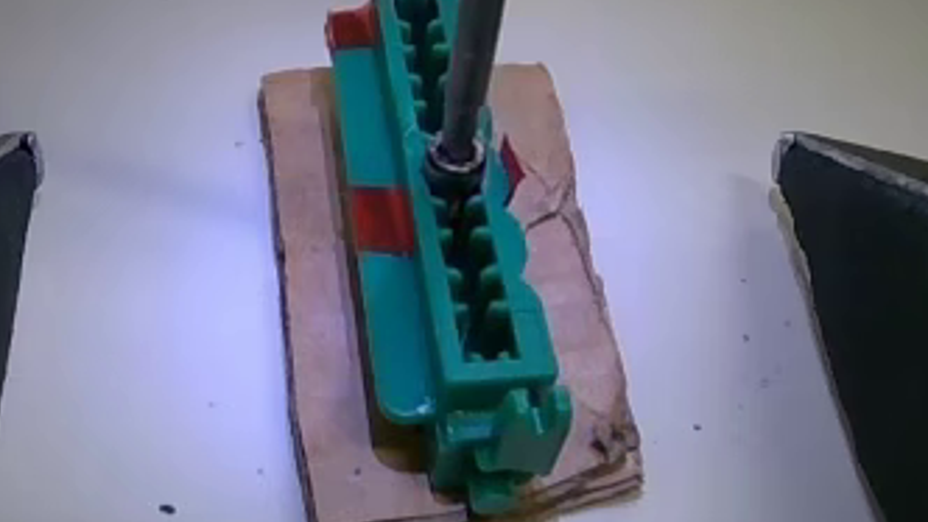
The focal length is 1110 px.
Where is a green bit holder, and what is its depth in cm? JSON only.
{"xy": [465, 364], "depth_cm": 8.3}
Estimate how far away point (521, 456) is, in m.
0.084
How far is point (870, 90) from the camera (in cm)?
12.1
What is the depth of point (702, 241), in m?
0.107
